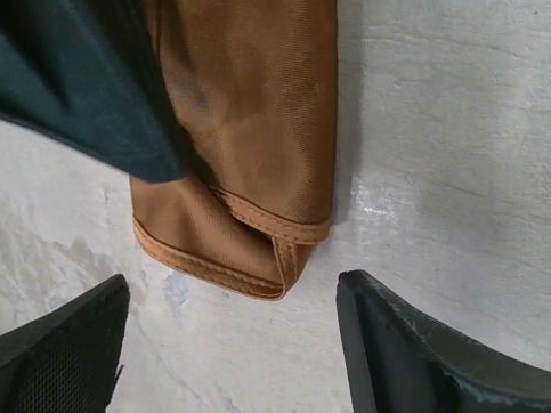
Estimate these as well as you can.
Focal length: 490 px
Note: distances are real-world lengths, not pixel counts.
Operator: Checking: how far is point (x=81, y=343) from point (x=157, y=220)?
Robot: 0.094 metres
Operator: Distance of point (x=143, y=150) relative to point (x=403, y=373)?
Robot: 0.090 metres
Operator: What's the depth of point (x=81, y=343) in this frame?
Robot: 0.111 metres
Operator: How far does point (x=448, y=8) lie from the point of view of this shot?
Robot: 0.142 metres
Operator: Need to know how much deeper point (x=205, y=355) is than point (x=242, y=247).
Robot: 0.074 metres
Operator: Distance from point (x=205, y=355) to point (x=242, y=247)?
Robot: 0.100 metres
